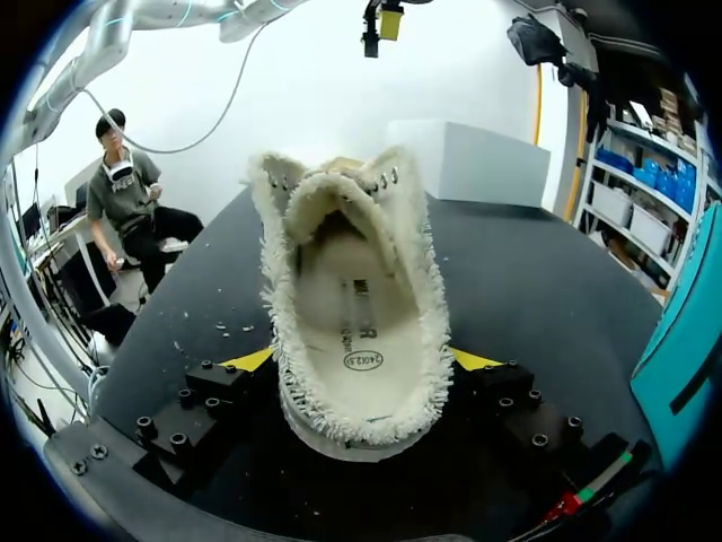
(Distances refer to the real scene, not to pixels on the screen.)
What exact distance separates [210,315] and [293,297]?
0.102 metres

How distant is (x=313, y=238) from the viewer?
0.467 feet

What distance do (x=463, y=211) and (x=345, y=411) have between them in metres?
0.352

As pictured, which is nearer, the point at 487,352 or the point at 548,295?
the point at 487,352

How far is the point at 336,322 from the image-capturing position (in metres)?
0.118

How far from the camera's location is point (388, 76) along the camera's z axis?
45.01 inches

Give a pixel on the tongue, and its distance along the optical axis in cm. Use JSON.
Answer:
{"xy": [328, 208], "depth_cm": 12.9}

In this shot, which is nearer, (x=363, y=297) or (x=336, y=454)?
(x=336, y=454)

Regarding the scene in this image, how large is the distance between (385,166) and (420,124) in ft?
1.238

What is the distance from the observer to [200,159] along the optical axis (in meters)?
1.243

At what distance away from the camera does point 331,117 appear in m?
1.272

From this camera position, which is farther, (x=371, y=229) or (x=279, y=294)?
(x=371, y=229)

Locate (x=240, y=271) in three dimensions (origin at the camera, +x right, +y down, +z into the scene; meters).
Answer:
(-0.110, 0.003, 0.196)

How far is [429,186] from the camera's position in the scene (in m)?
0.422

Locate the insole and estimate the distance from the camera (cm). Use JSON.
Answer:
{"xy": [355, 340], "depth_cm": 10.9}

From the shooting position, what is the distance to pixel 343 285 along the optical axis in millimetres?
136

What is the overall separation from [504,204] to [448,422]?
45.4cm

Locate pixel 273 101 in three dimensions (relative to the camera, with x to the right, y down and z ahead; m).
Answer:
(-0.560, -1.043, 1.148)

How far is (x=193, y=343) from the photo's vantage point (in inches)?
4.86
